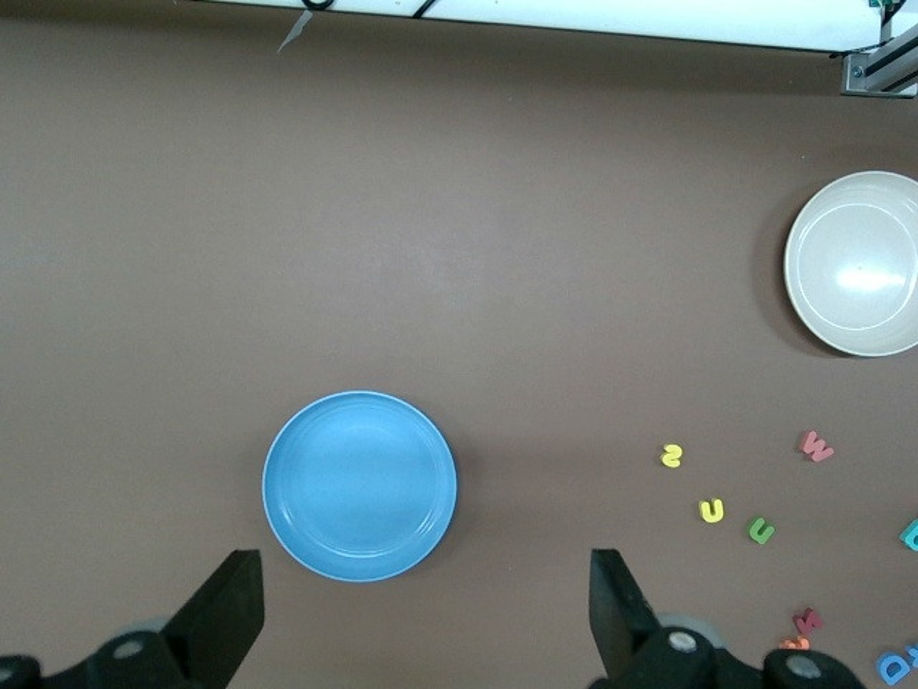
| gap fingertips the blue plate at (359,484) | 44.3 cm |
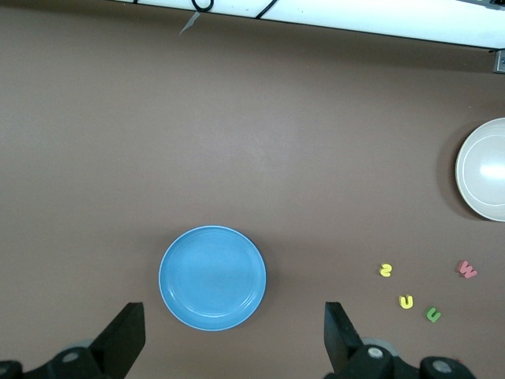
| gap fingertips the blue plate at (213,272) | 43.5 cm |
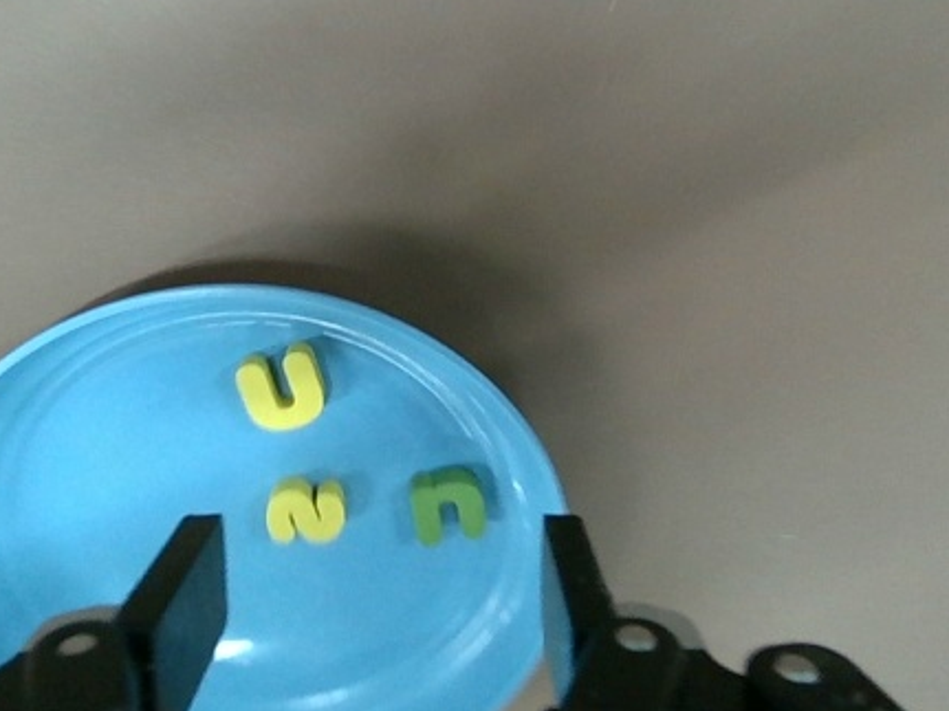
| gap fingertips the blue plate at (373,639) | 16.0 cm |
